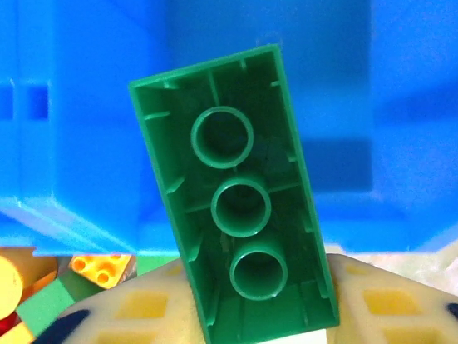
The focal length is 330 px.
the green brick @ column 243, row 211 in-plane TCP correction: Left 0.7cm; up 2.0cm
the green brick @ column 243, row 211 z distance from camera: 8.6cm
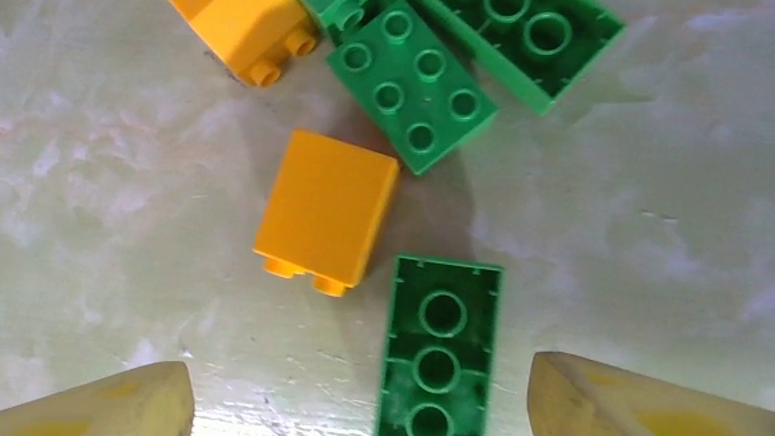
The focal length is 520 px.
the upside-down green brick @ column 439, row 371 z distance from camera: 15.2cm
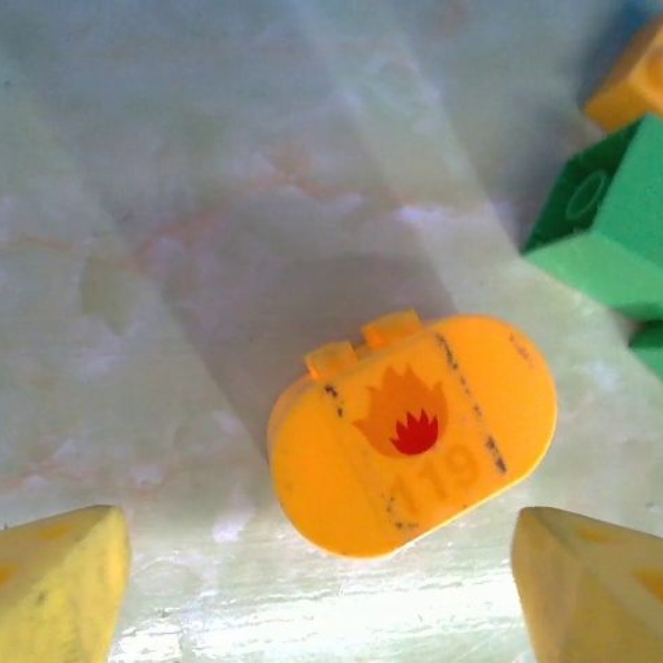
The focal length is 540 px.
the green plastic block @ column 645, row 221 z distance from camera: 12.0cm
